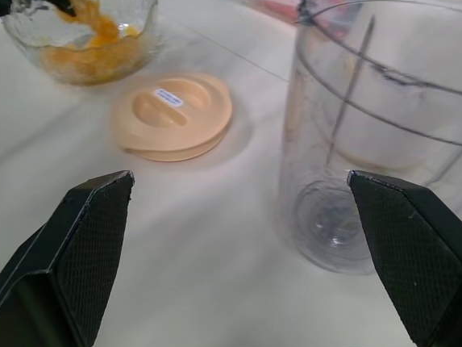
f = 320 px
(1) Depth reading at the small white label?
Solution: 0.336m.
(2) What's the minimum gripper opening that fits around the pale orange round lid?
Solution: 0.122m.
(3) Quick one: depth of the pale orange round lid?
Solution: 0.327m.
